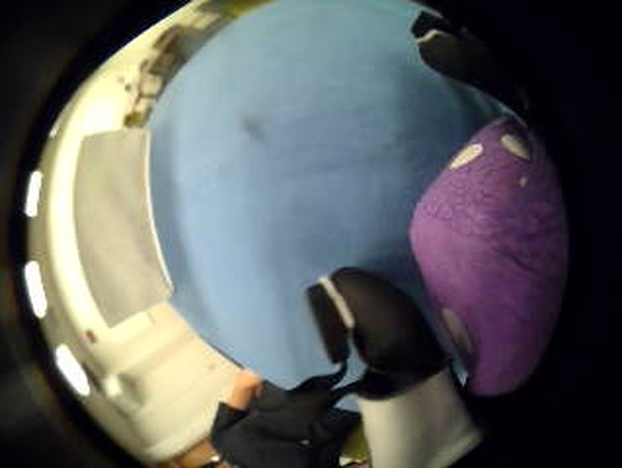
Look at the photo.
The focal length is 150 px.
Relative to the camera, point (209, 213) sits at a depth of 10.1 cm.
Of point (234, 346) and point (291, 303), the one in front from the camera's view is point (291, 303).
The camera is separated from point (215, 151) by 8.3 cm.
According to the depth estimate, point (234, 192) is 8.5 cm from the camera.
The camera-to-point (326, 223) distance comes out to 7.0 cm.
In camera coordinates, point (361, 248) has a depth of 6.8 cm.
